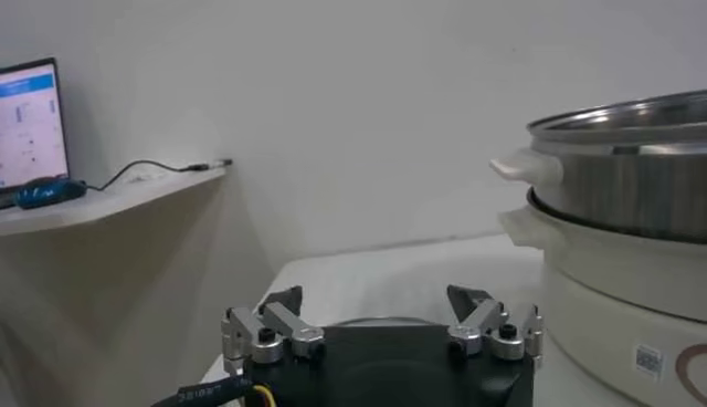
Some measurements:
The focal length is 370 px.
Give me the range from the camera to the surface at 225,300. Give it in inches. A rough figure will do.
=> 33 inches
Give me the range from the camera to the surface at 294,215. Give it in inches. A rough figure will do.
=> 30 inches
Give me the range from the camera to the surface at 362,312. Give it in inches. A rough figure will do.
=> 20 inches
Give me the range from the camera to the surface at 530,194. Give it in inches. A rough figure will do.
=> 15 inches
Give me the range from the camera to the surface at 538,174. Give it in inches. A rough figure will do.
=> 12 inches
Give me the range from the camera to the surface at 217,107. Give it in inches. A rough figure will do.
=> 28 inches
